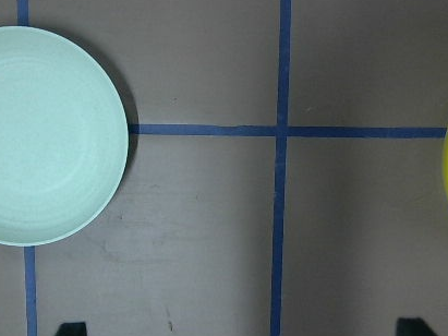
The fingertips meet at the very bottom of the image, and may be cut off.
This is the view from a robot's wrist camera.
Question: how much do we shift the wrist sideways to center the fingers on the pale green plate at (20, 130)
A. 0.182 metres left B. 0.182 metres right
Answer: A

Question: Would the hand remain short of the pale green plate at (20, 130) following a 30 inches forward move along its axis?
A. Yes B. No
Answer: B

